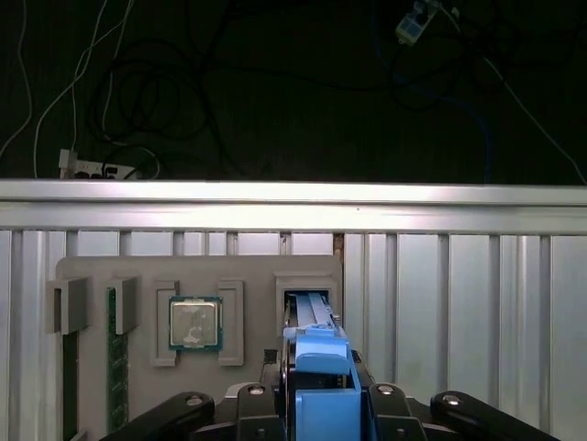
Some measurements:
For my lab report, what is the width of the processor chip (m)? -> 0.037
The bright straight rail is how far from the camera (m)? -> 0.272
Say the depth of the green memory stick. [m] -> 0.244
